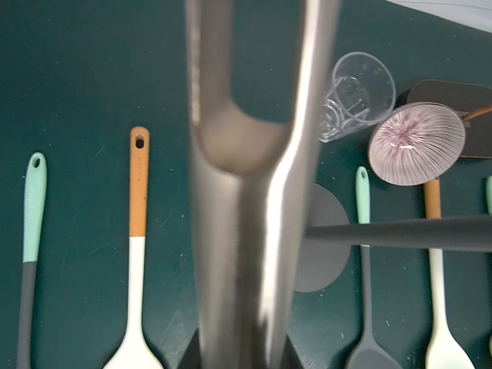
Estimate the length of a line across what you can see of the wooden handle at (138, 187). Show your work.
Physical span ≈ 12.4 cm
Endpoints: (137, 236), (140, 126)
Apparent span = sqrt((140 - 137)^2 + (236 - 126)^2) = 110 px
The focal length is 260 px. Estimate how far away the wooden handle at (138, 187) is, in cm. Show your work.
Depth = focal length * physical span / apparent span = 260 * 12.4 / 110 = 29.3 cm
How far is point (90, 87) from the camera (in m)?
0.320
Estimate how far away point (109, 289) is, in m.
0.295
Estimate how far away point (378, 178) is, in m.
0.389
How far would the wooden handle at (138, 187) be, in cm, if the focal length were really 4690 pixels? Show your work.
Depth = focal length * physical span / apparent span = 4690 * 12.4 / 110 = 528.7 cm
